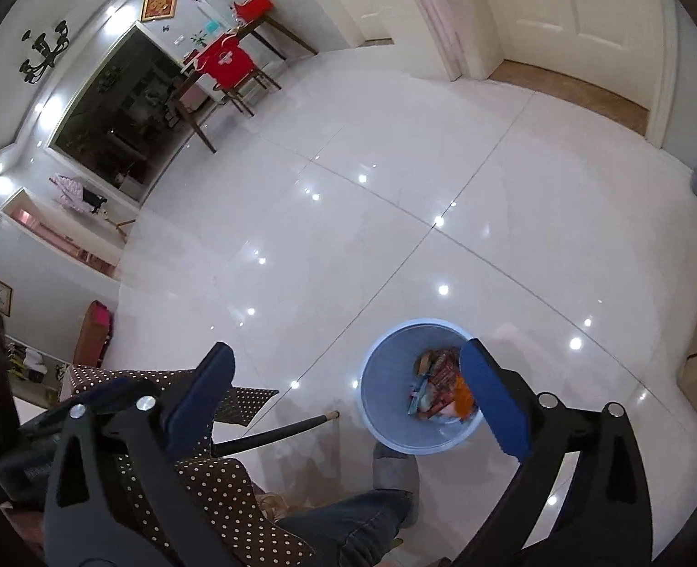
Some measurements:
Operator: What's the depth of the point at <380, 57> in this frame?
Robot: It's 146.9 cm away.
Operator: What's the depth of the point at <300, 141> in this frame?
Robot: It's 146.5 cm away.
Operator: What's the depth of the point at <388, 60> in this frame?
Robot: It's 141.2 cm away.
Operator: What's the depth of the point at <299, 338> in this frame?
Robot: It's 94.7 cm away.
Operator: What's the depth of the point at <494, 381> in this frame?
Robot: It's 8.5 cm away.
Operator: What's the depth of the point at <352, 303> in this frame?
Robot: It's 88.9 cm away.
